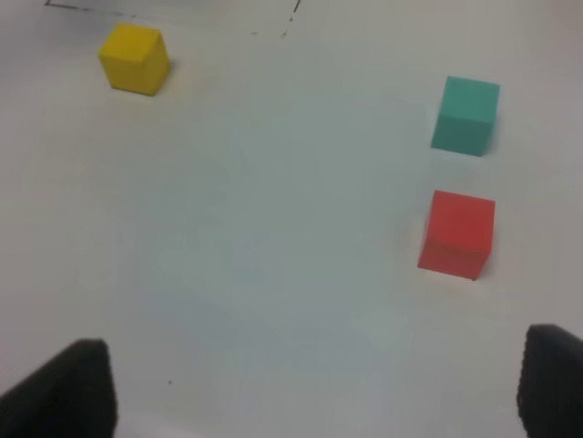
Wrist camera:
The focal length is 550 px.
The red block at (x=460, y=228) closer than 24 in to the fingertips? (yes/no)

Yes.

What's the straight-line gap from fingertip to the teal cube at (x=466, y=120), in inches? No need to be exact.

I estimate 13 in.

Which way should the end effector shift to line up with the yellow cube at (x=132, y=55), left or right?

Should be left.

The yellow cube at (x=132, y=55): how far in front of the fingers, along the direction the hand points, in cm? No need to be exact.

Still 37 cm.

